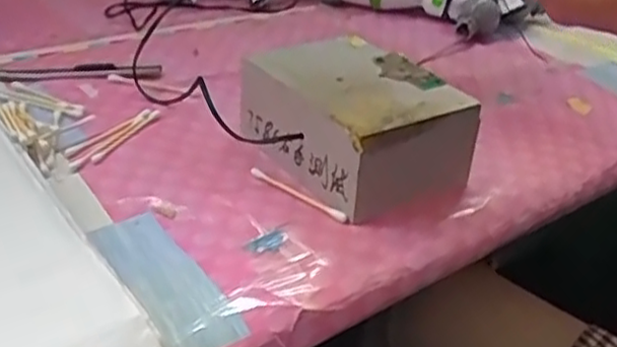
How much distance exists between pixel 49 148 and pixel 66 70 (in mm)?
127

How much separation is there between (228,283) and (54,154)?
0.154 metres

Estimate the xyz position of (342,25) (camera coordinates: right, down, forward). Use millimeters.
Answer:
(32, -141, 696)

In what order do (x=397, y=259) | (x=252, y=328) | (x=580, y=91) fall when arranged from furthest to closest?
(x=580, y=91) > (x=397, y=259) > (x=252, y=328)

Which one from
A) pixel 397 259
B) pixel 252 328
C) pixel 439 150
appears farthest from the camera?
pixel 439 150

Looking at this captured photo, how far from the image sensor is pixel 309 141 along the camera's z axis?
1.387 feet

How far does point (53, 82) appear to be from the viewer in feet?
1.741

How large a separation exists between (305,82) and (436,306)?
16.7 centimetres

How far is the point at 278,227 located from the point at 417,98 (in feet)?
0.371

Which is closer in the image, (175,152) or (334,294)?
(334,294)

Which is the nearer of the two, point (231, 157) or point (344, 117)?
point (344, 117)

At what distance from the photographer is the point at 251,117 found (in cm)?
47.2

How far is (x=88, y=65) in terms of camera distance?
545 mm

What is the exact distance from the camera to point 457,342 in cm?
47.5

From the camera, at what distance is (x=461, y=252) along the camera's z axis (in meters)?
0.410

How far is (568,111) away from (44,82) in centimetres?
39.2

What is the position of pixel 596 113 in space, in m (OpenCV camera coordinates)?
(0.217, -0.046, 0.555)

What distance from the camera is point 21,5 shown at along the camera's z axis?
2.242 feet

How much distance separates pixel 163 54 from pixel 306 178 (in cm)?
20.0

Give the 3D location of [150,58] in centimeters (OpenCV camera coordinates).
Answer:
(-12.0, -8.8, 55.4)

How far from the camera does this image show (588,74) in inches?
24.44

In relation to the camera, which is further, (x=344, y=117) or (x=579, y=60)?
(x=579, y=60)

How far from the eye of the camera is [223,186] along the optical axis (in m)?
0.431
